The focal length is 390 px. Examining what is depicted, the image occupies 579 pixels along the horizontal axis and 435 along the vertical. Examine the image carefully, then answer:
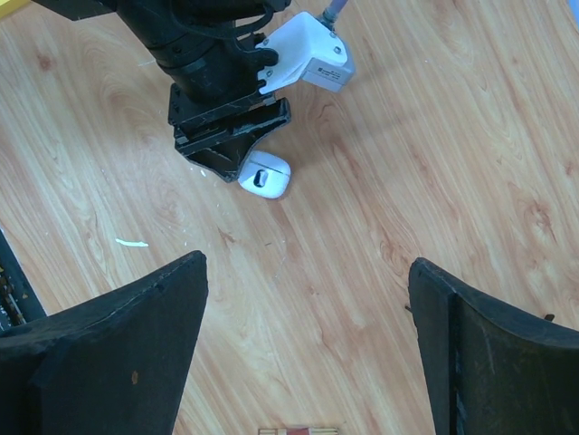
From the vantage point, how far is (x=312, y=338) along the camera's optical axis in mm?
442

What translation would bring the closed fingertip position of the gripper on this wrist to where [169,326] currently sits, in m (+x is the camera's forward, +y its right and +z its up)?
(-0.035, -0.041, -0.014)

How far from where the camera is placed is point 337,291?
1.453 ft

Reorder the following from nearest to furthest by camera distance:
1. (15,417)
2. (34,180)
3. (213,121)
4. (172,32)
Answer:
(15,417) < (172,32) < (213,121) < (34,180)

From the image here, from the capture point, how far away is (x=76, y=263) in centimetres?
43.1

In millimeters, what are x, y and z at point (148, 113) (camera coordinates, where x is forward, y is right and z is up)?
(432, -151, 112)

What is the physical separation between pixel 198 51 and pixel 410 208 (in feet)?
0.94

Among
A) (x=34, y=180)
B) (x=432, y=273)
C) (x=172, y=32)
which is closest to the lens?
(x=432, y=273)

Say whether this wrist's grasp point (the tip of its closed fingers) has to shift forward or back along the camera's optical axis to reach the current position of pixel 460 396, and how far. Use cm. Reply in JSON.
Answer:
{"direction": "back", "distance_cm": 6.0}

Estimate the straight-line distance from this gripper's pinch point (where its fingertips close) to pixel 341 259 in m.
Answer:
0.30

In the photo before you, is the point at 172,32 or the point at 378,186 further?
the point at 378,186

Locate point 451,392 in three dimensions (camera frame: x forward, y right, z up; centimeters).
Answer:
(9.5, 4.1, -4.4)

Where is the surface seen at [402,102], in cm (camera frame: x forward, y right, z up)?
(44.4, 13.2, 13.4)

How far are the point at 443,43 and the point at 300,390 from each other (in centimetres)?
43.8

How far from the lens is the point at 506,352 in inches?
2.59

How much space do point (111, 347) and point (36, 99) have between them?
438 millimetres

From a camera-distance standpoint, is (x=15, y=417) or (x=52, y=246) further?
(x=52, y=246)

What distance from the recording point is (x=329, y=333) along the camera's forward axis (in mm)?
443

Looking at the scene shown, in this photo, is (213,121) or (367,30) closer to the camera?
(213,121)

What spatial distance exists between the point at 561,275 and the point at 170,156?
0.49 m

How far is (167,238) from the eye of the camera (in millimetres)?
435

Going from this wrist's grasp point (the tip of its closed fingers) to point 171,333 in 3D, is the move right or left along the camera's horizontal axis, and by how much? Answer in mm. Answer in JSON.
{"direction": "left", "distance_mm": 41}

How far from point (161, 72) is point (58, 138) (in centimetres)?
12.8

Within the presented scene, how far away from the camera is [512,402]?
0.209 feet

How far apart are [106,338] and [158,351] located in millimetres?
27

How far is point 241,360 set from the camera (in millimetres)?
439

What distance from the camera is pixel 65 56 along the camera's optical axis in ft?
1.41
